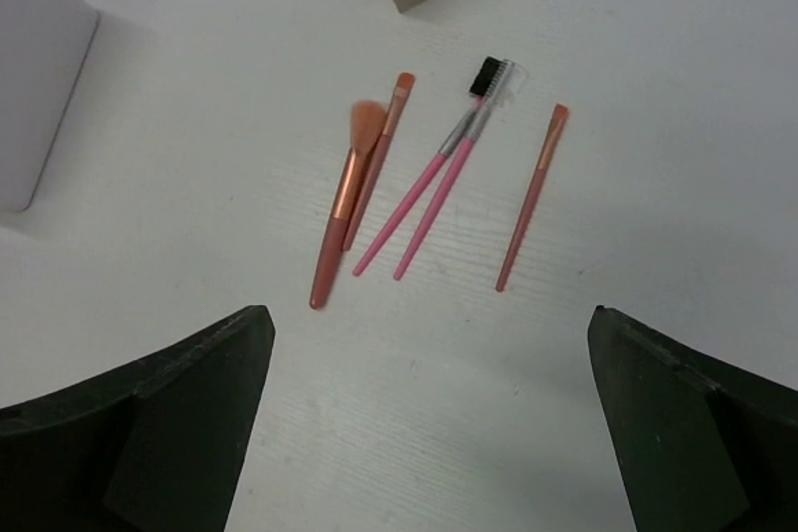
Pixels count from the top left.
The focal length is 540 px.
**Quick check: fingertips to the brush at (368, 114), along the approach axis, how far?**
6.5 inches or so.

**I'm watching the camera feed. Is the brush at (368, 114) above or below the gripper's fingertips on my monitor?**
In the 2D image, the brush at (368, 114) is above the gripper's fingertips.

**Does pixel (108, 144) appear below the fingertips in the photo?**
No.

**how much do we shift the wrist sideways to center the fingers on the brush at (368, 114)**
My estimate is 1.3 inches to the left.

